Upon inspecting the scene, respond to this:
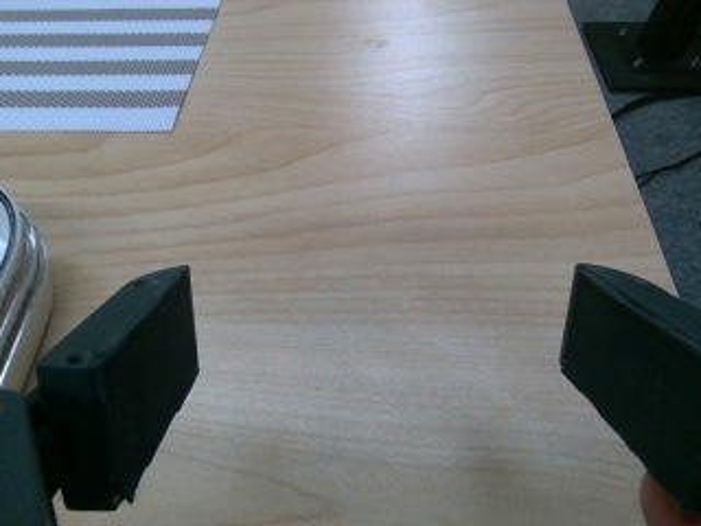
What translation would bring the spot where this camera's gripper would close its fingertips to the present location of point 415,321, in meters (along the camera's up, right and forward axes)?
(-0.011, 0.013, 0.030)

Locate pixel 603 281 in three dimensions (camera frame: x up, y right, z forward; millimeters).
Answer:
(-3, 45, 84)

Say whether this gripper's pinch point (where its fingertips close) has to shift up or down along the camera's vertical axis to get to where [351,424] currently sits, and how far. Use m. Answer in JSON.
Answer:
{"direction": "down", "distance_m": 0.036}

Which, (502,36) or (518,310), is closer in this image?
(518,310)

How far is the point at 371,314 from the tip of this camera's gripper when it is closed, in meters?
0.033

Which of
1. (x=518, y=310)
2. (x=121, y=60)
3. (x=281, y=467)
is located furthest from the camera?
(x=121, y=60)

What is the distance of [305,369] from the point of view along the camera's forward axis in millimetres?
135

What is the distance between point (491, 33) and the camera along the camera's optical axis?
223mm

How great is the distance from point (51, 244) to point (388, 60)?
0.512 feet

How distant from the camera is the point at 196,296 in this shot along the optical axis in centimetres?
14.9

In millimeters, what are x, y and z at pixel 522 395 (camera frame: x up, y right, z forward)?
(-36, 46, 129)

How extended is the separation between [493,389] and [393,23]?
0.596 ft

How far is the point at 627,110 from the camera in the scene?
115.3 centimetres

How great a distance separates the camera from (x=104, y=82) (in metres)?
0.210

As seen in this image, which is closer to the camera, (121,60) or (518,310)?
(518,310)

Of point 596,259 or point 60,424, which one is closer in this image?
point 60,424

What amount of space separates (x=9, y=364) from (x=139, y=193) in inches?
3.01

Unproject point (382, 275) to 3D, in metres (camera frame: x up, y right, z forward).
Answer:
(-0.004, 0.010, 0.152)

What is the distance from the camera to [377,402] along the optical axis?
129 mm

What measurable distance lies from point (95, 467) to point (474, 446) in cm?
9.0

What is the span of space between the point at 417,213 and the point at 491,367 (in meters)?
0.058

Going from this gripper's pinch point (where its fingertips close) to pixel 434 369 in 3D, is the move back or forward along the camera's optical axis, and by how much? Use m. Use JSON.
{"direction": "forward", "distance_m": 0.021}

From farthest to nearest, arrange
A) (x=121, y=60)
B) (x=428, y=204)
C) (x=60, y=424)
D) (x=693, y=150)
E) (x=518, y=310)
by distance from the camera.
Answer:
(x=693, y=150) → (x=121, y=60) → (x=428, y=204) → (x=518, y=310) → (x=60, y=424)

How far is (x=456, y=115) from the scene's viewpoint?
7.56 inches

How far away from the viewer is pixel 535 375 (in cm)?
13.2

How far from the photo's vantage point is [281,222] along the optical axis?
16.4 cm
